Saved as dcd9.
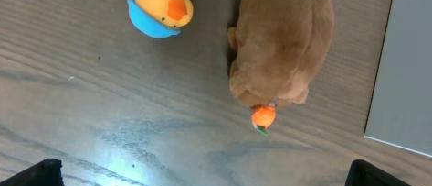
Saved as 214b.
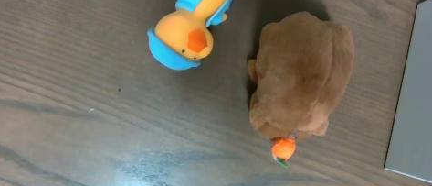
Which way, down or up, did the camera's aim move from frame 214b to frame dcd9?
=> Down.
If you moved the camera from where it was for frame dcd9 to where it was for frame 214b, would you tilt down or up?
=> Up.
